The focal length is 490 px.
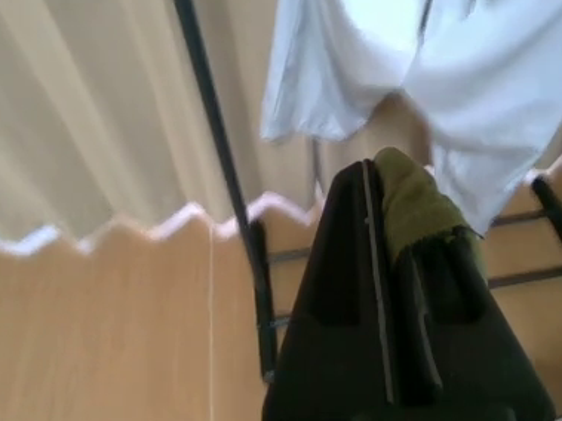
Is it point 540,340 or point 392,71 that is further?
point 540,340

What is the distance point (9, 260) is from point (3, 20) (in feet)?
2.232

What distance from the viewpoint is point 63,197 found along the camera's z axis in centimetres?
124.7

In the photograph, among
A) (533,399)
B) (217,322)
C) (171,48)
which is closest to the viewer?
(533,399)

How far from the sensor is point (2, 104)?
102.8 centimetres

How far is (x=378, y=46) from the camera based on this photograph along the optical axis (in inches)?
25.37

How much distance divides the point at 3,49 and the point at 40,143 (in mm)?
222

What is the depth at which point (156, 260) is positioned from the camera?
1.308m

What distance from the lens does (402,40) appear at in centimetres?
62.4

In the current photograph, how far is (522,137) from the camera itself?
596 mm

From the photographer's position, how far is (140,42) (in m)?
0.956

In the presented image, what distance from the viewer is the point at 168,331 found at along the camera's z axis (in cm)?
119.3

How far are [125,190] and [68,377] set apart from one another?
0.441 m

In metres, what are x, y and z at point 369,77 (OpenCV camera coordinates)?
(0.133, -0.196, 0.696)

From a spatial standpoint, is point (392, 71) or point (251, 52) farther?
point (251, 52)

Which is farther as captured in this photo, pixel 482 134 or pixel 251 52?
pixel 251 52

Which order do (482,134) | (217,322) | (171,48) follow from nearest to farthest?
(482,134), (171,48), (217,322)

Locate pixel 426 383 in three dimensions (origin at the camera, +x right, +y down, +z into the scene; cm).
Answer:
(2.4, 2.8, 7.6)

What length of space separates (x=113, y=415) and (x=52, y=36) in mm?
775

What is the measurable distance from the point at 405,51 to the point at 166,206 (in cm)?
84.8

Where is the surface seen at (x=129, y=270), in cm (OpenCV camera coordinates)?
(-37.7, 15.1, 130.3)

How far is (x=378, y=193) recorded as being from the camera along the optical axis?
12.4 centimetres

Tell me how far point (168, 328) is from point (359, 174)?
44.95 inches
